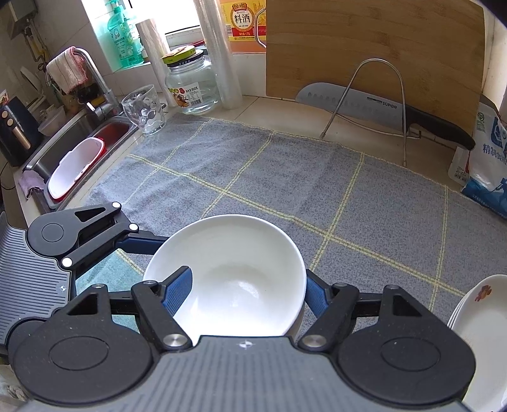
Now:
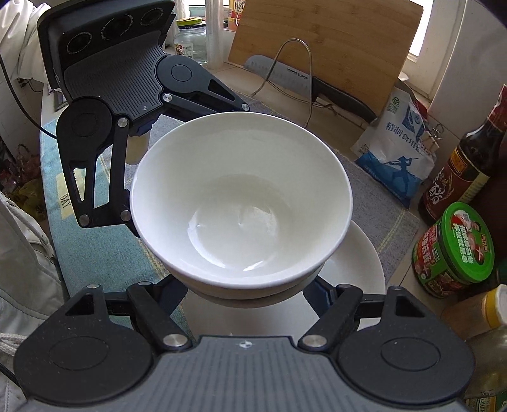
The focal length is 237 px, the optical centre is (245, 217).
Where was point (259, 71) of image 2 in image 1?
[322, 104]
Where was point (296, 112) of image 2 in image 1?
[381, 147]
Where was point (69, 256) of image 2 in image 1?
out of view
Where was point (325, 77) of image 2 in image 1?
[413, 101]
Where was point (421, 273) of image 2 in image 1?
out of view
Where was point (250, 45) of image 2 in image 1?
[295, 70]
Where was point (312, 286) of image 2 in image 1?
on the gripper
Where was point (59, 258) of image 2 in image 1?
out of view
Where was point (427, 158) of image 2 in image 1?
out of view
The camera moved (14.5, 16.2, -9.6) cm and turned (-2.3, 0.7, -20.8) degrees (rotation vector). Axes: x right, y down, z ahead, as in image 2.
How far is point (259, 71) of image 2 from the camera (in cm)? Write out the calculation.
Same point in image 1: (322, 104)
Lens distortion: too large to triangulate
Estimated depth: about 42.0 cm
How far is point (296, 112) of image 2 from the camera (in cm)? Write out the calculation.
Same point in image 1: (381, 147)
Lens distortion: too large to triangulate
Estimated depth: about 42.2 cm
